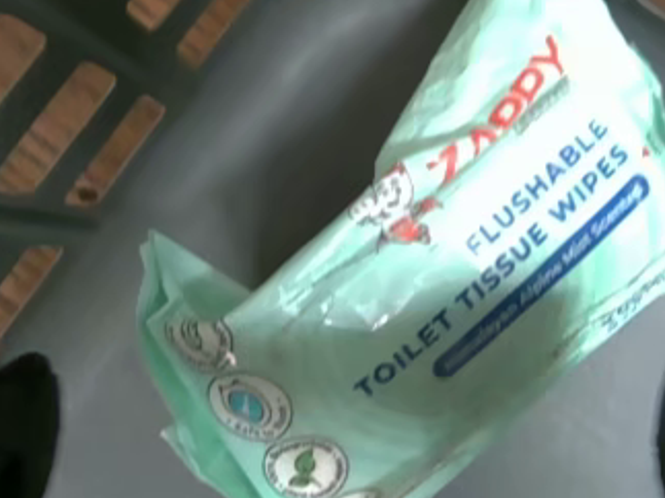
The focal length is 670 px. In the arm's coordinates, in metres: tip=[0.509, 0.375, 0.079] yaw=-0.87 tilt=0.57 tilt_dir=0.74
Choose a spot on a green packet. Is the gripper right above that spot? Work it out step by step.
Green packet: at (344, 377)
Where the gripper would land: (346, 373)
Offset right in the image ≈ 0.001 m
Offset up in the image ≈ -0.001 m
Image right, in the arm's axes = (cos(yaw), sin(yaw)) = (cos(-0.87), sin(-0.87)) = (0.645, -0.764)
Image up, in the arm's axes = (-sin(yaw), cos(yaw)) = (0.764, 0.645)
Move = offset right × image right + offset up × image up = 0.001 × (0.645, -0.764) + (-0.001) × (0.764, 0.645) = (0.000, -0.001) m
New position = tip + move = (0.509, 0.375) + (0.000, -0.001) = (0.509, 0.374) m
Distance to move = √(0.000² + (-0.001)²) = 0.001 m
Lined up (within 0.02 m)? 0.001 < 0.02, so yes
